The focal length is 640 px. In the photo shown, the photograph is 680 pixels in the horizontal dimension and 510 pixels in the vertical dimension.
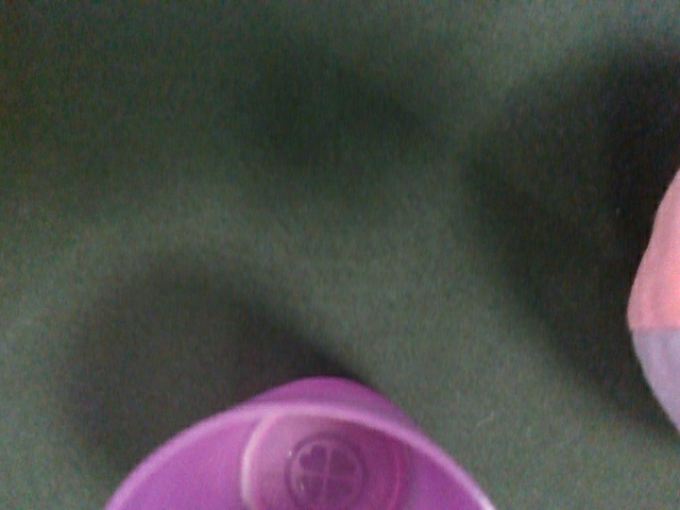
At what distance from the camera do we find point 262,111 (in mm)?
192

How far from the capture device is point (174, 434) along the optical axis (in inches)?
7.60

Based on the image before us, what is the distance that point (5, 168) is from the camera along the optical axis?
0.195m

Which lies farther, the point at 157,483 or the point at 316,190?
the point at 316,190

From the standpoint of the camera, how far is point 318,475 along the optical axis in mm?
190

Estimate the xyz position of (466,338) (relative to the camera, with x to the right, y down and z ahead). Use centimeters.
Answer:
(3.7, 2.4, 19.0)

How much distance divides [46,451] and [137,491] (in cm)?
9.9

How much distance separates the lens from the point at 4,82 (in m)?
0.195

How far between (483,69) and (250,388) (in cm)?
11.7

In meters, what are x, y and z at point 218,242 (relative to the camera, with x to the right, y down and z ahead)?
(-0.037, -0.004, 0.193)

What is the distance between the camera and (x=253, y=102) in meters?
0.192

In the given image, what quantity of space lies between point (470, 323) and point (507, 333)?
11 mm

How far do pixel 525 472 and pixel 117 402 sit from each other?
0.399 feet

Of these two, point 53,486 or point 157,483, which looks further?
point 53,486

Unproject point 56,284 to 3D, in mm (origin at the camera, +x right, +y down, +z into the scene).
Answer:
(-85, 8, 194)

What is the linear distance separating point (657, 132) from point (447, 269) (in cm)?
7.2

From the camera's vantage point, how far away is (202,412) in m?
0.193

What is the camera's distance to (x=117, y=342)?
19.4 cm

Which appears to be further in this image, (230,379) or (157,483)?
(230,379)

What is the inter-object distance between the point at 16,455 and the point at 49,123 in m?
0.099

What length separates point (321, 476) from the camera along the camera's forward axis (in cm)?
19.0
